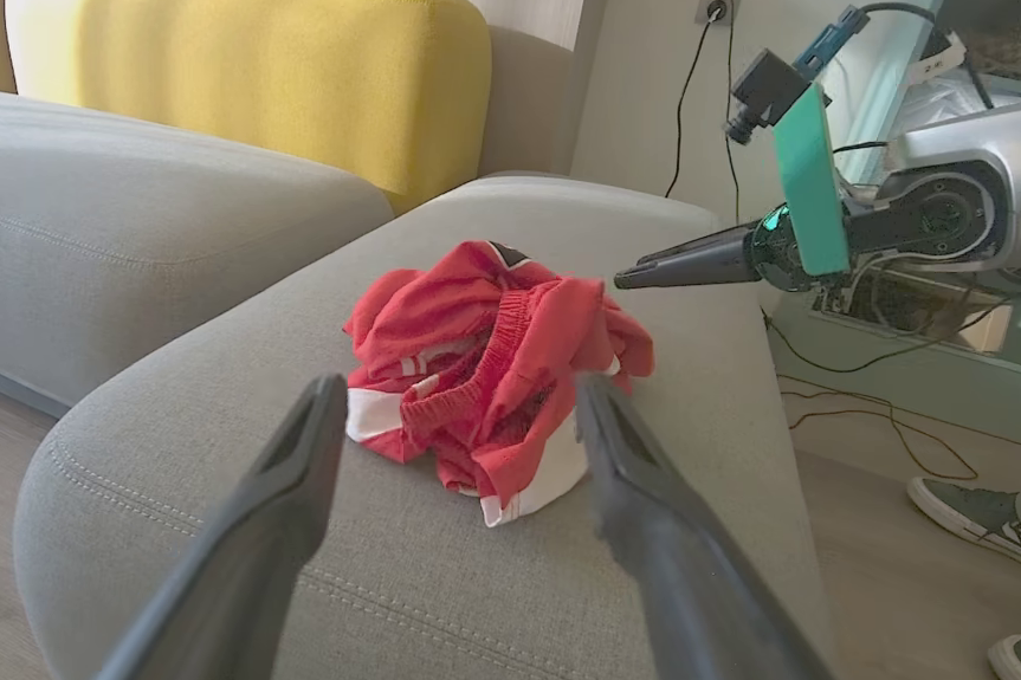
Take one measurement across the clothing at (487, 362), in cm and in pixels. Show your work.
Physical size ≈ 13.5 cm
Edges: (430, 452), (548, 269)
Size in the image = sqrt((548 - 430)^2 + (452 - 269)^2) = 218 px
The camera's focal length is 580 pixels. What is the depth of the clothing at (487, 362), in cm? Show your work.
Distance from the camera = focal length * physical size / size in the image = 580 * 13.5 / 218 = 35.9 cm
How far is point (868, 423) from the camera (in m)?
1.230
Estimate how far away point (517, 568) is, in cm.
32.0
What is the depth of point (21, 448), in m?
0.800
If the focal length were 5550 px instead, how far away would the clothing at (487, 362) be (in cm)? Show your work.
Distance from the camera = focal length * physical size / size in the image = 5550 * 13.5 / 218 = 343.7 cm
